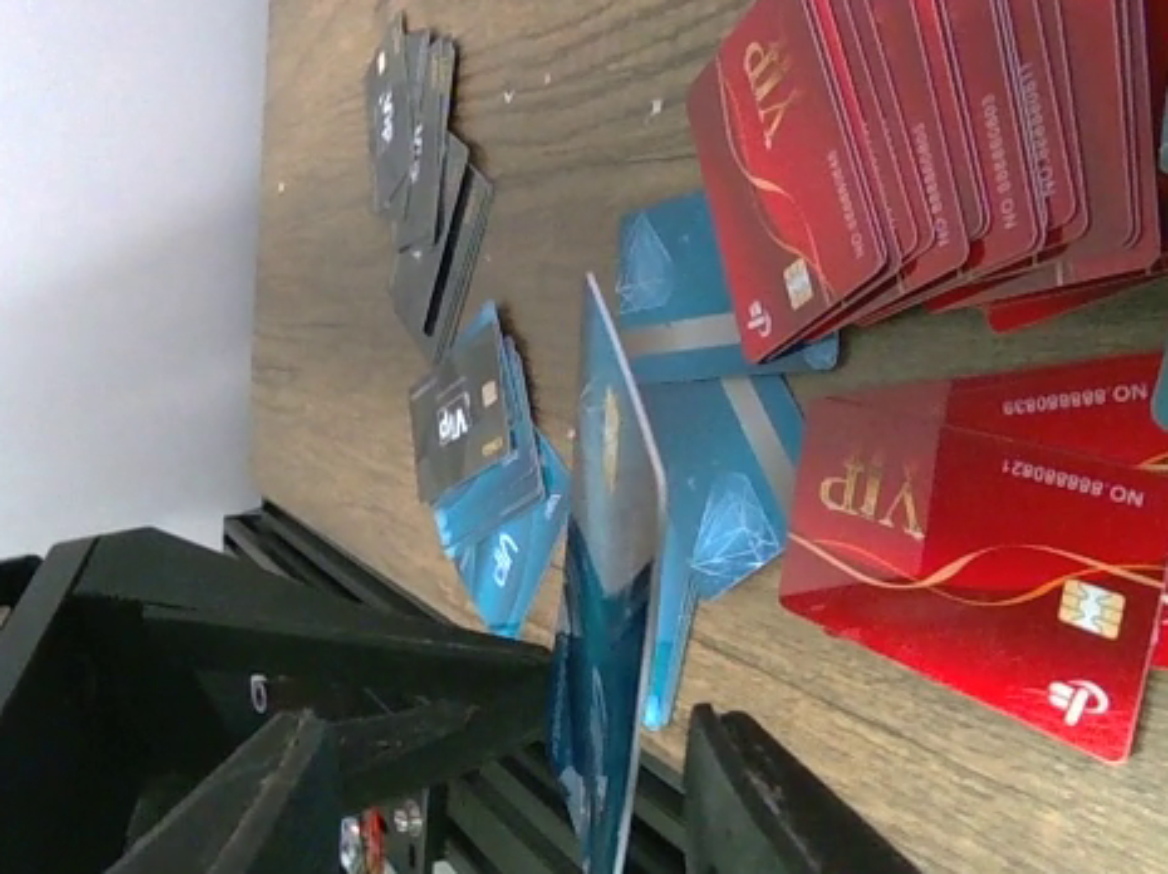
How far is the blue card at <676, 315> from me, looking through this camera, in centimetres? 28.3
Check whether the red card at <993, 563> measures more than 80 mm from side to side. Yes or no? No.
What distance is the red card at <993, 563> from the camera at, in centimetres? 19.7
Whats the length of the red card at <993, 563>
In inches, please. 3.2
